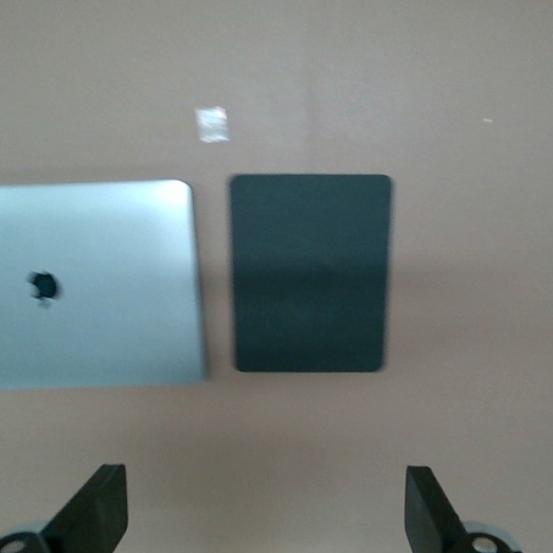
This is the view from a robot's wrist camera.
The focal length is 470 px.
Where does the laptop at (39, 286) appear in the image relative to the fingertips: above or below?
Above
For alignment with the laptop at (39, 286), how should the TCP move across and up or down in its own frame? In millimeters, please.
Left 255 mm / up 46 mm
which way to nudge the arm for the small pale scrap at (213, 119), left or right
Left
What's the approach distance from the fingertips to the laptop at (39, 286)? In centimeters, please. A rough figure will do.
32 cm
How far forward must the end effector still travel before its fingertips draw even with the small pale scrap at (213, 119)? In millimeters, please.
307 mm
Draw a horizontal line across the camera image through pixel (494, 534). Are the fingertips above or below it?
Above
